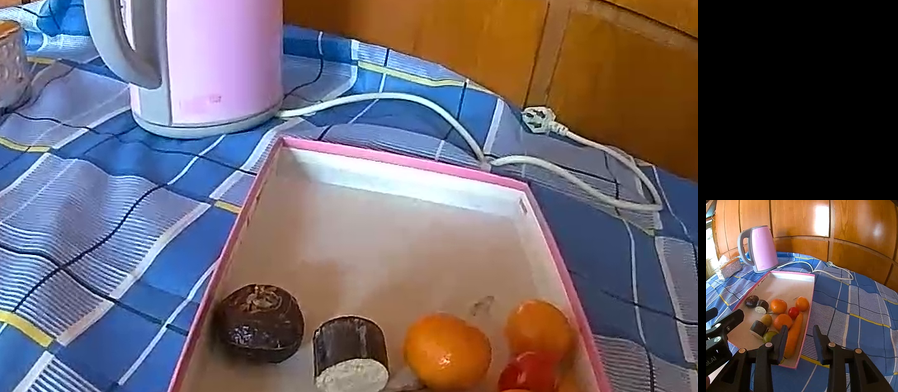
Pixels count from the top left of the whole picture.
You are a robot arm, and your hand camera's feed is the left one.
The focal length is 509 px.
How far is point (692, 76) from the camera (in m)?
0.433
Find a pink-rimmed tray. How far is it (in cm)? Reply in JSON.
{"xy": [406, 169], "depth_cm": 35.4}
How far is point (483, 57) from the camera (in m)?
0.511
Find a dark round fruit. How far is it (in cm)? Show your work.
Pixel: (259, 322)
Edges: (256, 363), (259, 284)
Span in the image = sqrt((259 - 256)**2 + (363 - 284)**2) = 79 px
Real span ~ 3.7 cm
Depth = focal length * real span / span in the image = 509 * 3.7 / 79 = 23.8 cm
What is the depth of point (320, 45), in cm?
52.9
